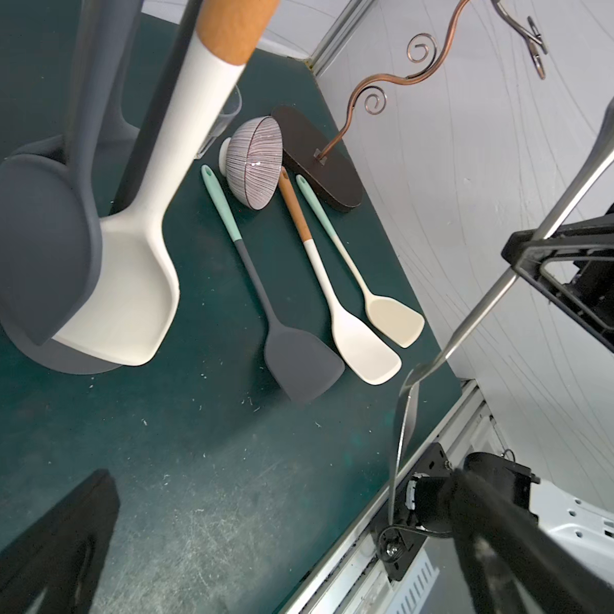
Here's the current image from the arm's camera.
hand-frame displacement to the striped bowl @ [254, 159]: Left by 1.4 inches, up by 1.5 inches, forward by 15.6 inches.
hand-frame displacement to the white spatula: Left by 3.7 inches, up by 0.2 inches, forward by 5.1 inches.
